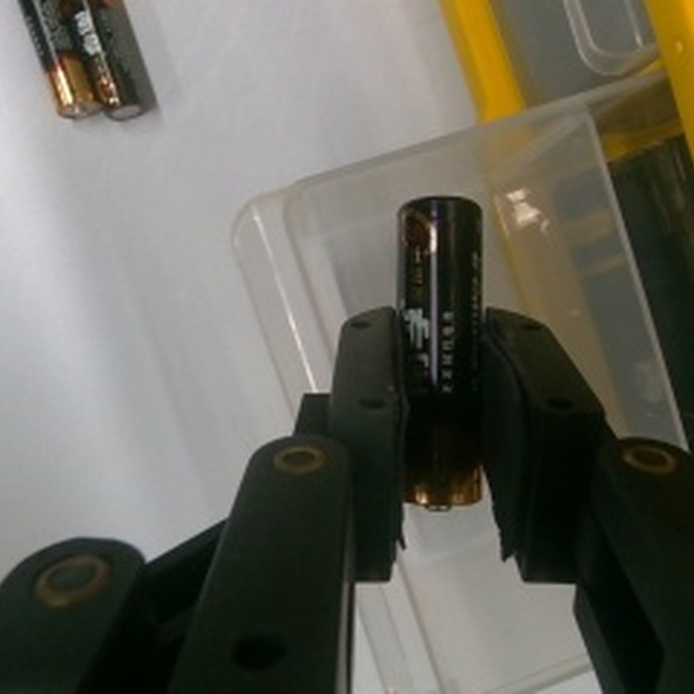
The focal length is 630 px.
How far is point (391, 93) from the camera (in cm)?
22.9
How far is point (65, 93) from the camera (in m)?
0.202
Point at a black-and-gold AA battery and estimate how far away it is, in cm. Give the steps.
Position in the image: (438, 221)
Edge pixels: (440, 198), (440, 507)
Size in the image = 507 − 198 = 309 px
True size ≈ 4.8 cm
Distance = focal length × true size / size in the image = 630 × 4.8 / 309 = 9.8 cm
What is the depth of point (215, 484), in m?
0.226
